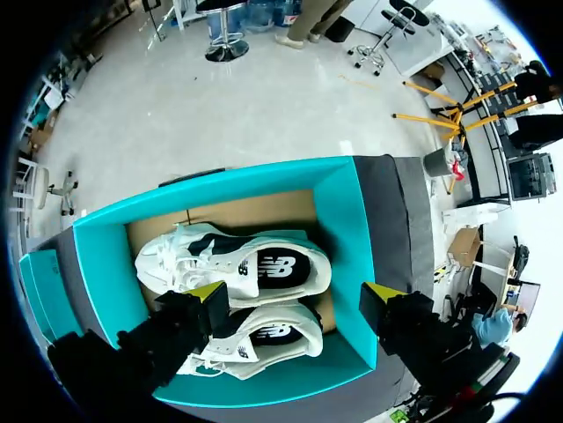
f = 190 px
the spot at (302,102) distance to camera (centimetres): 112.9
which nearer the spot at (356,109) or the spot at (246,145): spot at (246,145)
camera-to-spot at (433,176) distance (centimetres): 133.8
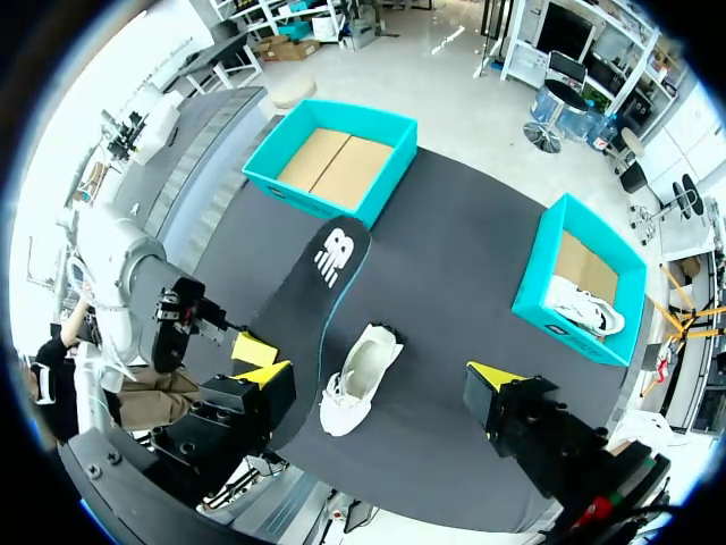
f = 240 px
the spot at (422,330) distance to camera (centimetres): 52.9
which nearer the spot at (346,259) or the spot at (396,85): spot at (346,259)
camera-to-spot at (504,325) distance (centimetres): 50.9
